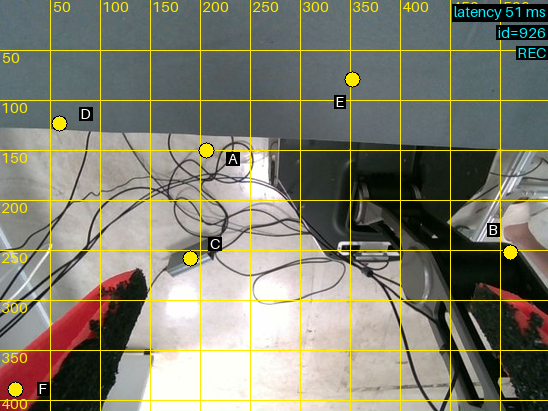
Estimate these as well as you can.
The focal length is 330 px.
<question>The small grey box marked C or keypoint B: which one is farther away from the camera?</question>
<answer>The small grey box marked C.</answer>
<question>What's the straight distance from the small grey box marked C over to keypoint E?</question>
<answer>126.9 cm.</answer>
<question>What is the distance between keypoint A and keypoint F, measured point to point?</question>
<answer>116.9 cm.</answer>
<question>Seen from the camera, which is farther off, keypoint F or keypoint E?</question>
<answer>Keypoint E.</answer>
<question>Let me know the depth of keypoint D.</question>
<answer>22.7 cm.</answer>
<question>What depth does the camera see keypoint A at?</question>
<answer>118.8 cm.</answer>
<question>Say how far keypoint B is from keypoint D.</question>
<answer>65.1 cm.</answer>
